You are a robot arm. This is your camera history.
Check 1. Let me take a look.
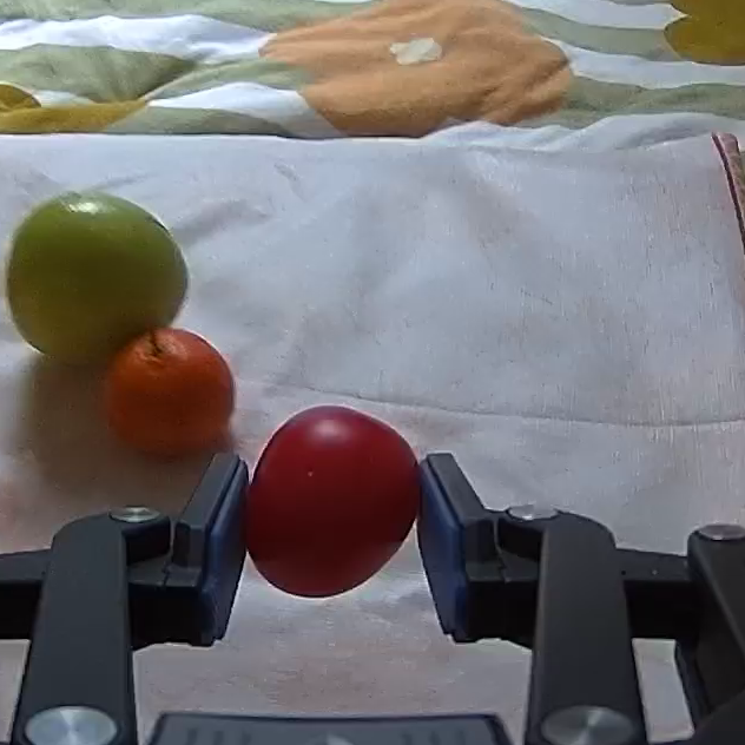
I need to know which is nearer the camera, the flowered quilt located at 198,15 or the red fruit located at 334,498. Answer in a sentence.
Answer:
The red fruit is the nearer one.
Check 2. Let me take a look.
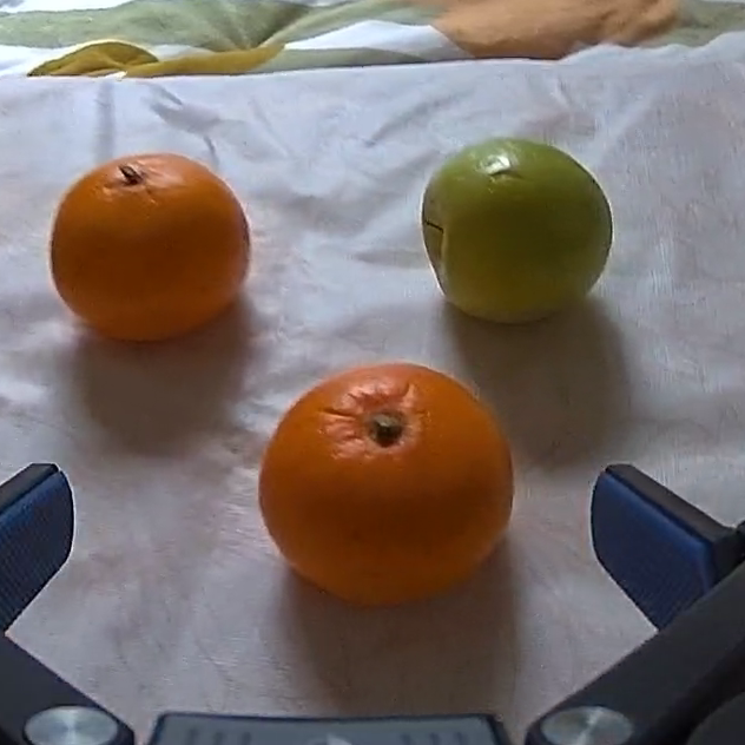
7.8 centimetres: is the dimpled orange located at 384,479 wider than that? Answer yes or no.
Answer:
no
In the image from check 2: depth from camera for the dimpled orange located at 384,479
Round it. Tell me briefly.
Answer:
Around 18 centimetres.
